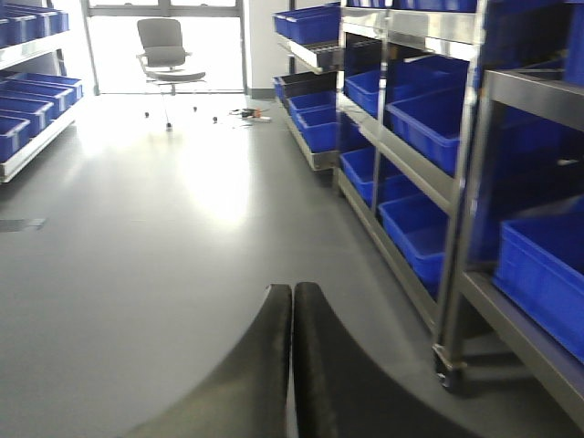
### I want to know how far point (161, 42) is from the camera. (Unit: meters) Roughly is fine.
Around 4.27 meters.

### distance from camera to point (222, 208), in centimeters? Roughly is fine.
The depth is 249 centimeters.

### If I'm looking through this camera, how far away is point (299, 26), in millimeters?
Roughly 2794 millimeters.

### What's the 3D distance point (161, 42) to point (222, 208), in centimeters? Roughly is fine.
250 centimeters or so.

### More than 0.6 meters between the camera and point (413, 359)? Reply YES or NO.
YES

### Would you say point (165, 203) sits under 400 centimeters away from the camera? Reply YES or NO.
YES

